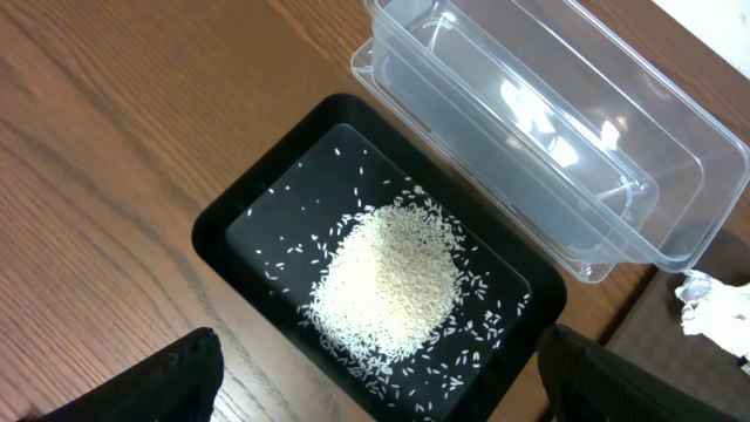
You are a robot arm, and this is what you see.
The side of the gripper that the black tray at pixel (342, 127) is on is the left.
Projected onto the approach axis, the distance from the fingertips to the black tray at pixel (342, 127) comes to 296 mm.
